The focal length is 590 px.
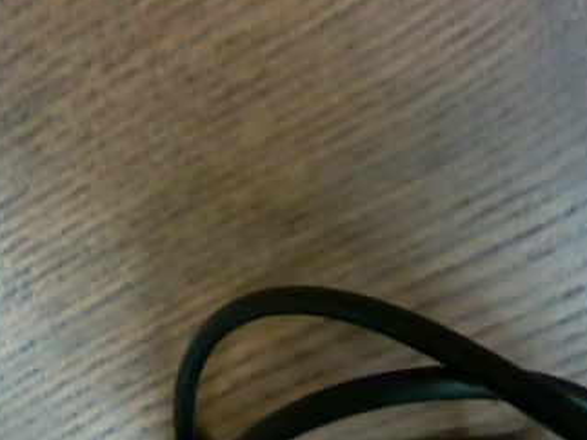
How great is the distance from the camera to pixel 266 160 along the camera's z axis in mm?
83

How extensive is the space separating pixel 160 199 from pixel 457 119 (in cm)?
4.2

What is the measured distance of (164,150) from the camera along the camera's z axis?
0.08 m

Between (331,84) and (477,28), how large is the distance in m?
0.02

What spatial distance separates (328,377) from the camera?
9.3cm

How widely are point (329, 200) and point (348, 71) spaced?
1.8 centimetres

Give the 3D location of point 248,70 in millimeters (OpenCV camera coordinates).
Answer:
(-6, -20, 80)

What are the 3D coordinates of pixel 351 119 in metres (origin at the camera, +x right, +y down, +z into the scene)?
(0.007, -0.014, 0.083)

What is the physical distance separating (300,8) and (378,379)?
0.05 m

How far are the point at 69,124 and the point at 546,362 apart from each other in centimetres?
8.1

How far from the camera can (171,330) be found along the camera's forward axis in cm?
8.8

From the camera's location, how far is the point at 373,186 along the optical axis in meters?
0.09

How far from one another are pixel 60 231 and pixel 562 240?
73 millimetres

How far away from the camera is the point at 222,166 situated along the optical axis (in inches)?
3.25

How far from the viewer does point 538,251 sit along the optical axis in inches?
3.66

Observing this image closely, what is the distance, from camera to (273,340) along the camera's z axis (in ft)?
0.29

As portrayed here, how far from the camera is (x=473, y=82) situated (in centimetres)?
8.5

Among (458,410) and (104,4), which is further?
(458,410)

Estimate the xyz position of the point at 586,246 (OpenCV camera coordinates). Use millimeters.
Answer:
(42, 4, 94)
